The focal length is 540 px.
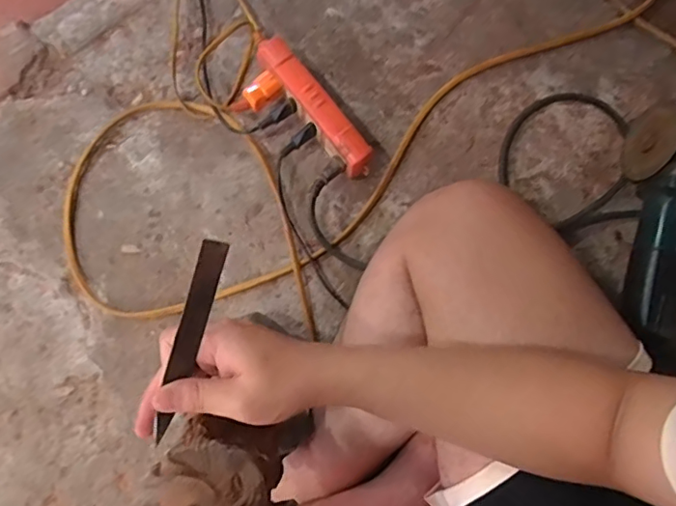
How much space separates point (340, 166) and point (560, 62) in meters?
0.308

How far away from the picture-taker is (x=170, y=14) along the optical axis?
2.310 feet

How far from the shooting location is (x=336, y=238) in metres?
0.668

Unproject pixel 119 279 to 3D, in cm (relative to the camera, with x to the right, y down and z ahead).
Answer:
(-27.7, 3.4, 68.5)

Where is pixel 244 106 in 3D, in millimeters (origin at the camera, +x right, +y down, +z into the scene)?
(-114, -179, 661)

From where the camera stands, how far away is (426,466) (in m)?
0.539

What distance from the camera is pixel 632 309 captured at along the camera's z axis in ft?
2.017

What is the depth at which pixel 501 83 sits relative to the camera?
694mm

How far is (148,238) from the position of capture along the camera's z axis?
68.0 centimetres

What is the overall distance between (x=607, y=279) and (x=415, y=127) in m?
0.297

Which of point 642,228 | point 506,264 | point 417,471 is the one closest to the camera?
point 506,264

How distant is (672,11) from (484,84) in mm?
268

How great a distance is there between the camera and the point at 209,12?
0.706m

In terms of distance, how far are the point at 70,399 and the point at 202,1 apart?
532 millimetres

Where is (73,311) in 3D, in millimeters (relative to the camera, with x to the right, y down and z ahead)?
(-328, 73, 672)

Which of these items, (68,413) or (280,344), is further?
(68,413)

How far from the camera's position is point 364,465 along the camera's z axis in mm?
535

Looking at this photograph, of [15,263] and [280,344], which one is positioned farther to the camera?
[15,263]

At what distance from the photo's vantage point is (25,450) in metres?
0.653

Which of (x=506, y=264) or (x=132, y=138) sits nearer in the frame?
(x=506, y=264)

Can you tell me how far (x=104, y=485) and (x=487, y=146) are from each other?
0.626m

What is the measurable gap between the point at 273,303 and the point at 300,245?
0.079 m

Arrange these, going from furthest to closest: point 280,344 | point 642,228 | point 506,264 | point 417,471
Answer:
1. point 642,228
2. point 417,471
3. point 506,264
4. point 280,344
